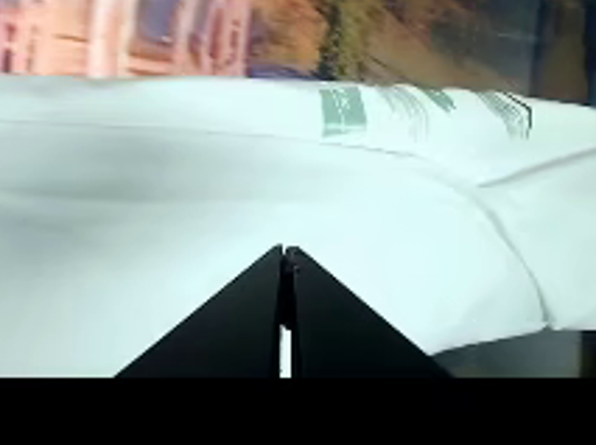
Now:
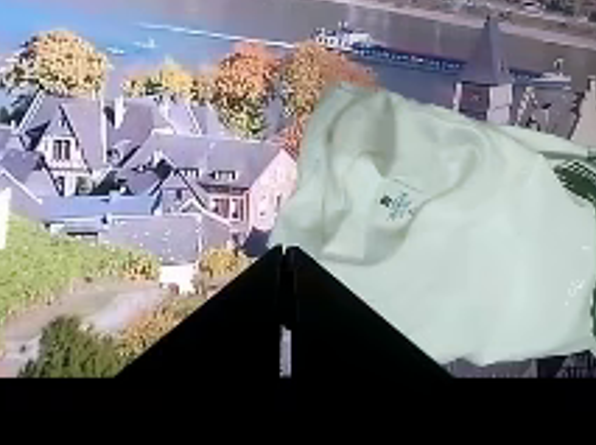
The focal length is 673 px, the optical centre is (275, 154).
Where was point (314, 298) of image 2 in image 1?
on the gripper
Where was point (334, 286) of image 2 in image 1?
on the gripper
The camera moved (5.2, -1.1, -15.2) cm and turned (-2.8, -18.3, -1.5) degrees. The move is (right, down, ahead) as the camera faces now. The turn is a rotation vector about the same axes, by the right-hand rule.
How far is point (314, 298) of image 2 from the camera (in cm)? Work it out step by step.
Same point in image 1: it moves with the camera, so can't triangulate
Estimated depth ≈ 13.2 cm
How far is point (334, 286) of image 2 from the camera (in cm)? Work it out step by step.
Same point in image 1: it moves with the camera, so can't triangulate
Estimated depth ≈ 13.8 cm
